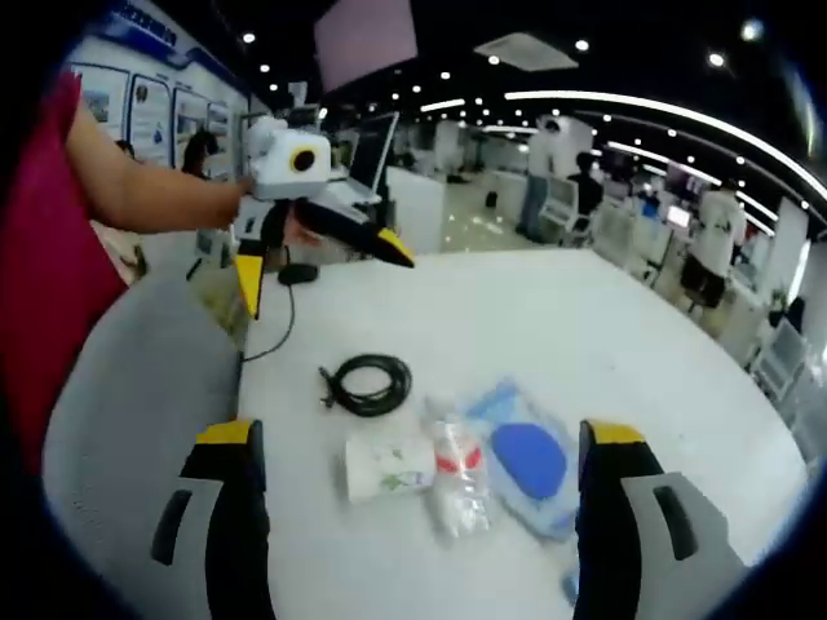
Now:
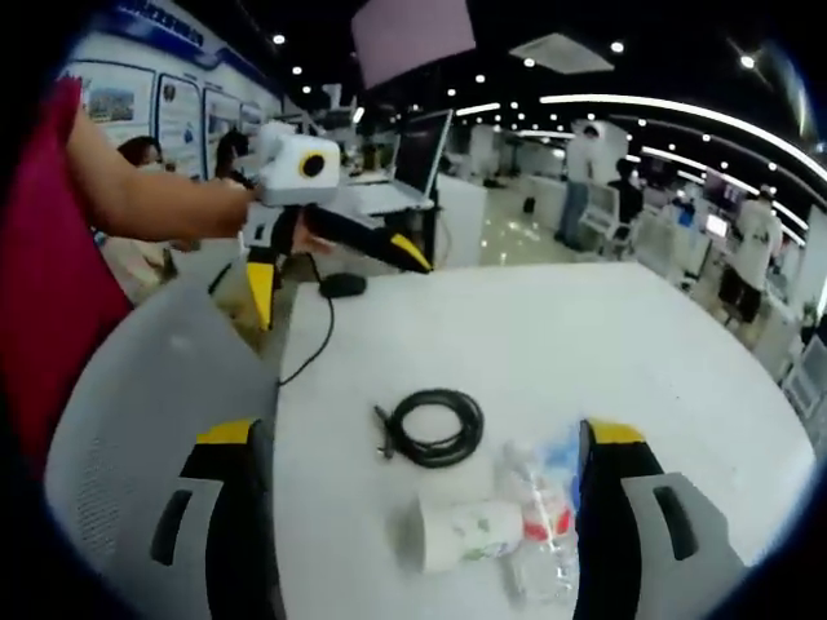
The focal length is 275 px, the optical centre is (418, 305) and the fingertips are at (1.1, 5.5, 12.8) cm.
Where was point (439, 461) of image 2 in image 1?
[372, 411]
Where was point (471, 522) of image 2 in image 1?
[387, 451]
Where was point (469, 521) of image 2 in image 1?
[386, 450]
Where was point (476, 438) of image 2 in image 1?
[404, 393]
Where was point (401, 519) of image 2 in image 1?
[337, 457]
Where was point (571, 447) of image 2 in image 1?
[490, 403]
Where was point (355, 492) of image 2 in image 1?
[300, 436]
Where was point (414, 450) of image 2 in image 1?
[350, 401]
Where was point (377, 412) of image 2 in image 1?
[321, 372]
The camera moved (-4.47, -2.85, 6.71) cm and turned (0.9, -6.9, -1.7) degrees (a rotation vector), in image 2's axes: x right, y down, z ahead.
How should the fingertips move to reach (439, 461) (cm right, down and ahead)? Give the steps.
In image 1: (372, 411)
Lens distortion: too large to triangulate
Estimated depth ≈ 24.5 cm
Right of the camera ≈ 2.2 cm
Down from the camera ≈ 15.9 cm
From the fingertips = (right, down, depth) - fingertips = (2.2, 15.9, 24.5) - (1.1, 5.5, 12.8) = (1.1, 10.4, 11.7) cm
Would the fingertips close on that exact spot? no
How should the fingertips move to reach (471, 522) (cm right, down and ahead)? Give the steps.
In image 1: (387, 451)
Lens distortion: too large to triangulate
Estimated depth ≈ 15.2 cm
Right of the camera ≈ 3.8 cm
Down from the camera ≈ 16.0 cm
From the fingertips = (right, down, depth) - fingertips = (3.8, 16.0, 15.2) - (1.1, 5.5, 12.8) = (2.7, 10.5, 2.4) cm
Would the fingertips close on that exact spot? no
